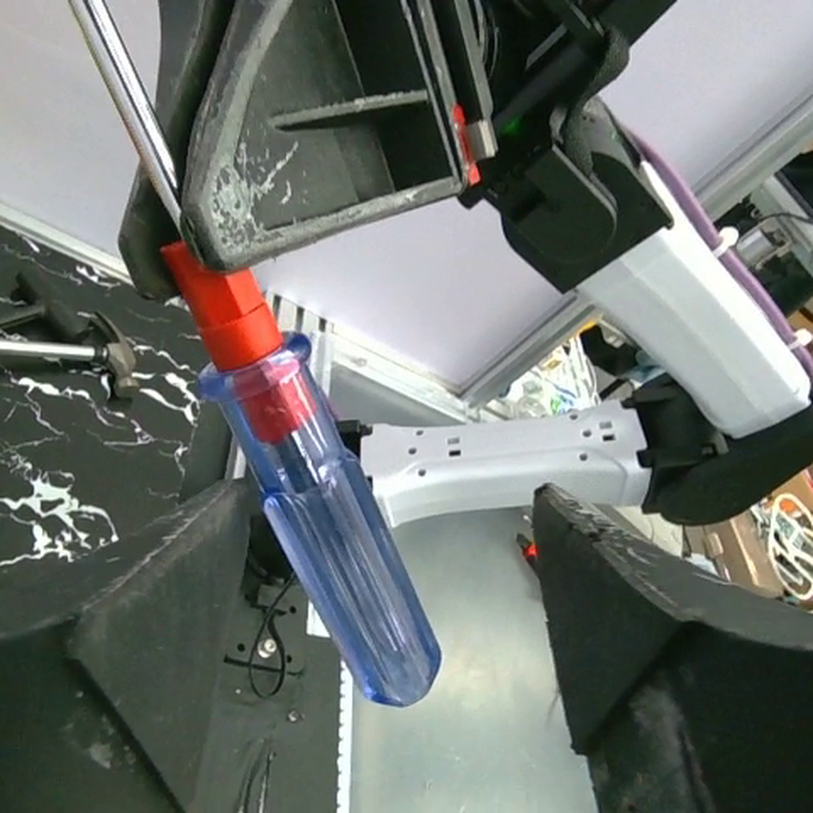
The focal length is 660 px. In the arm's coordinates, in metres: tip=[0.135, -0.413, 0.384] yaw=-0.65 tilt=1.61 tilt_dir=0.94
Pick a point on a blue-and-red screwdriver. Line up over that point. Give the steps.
Blue-and-red screwdriver: at (322, 512)
Going straight down, the gripper lands at: (17, 811)
Gap right in the picture ≈ -0.016 m (as if seen from straight overhead; perspective puts the point's pixel right of the landing spot)
Gap up in the picture ≈ -0.010 m (as if seen from straight overhead; perspective puts the point's pixel above the landing spot)
Picture right, in the arm's axes = (cos(yaw), sin(yaw)) = (cos(-0.65), sin(-0.65)) = (0.796, -0.605)
Picture up, in the arm's axes = (-sin(yaw), cos(yaw)) = (0.605, 0.796)
Move = gap right × picture right + gap up × picture up = -0.016 × (0.796, -0.605) + (-0.010) × (0.605, 0.796) = (-0.019, 0.002) m
Target = tip + move = (0.135, -0.413) + (-0.019, 0.002) = (0.116, -0.411) m
Distance to move = √((-0.019)² + 0.002²) = 0.019 m
Lined up before the move (within 0.02 m)? 0.019 < 0.02, so yes
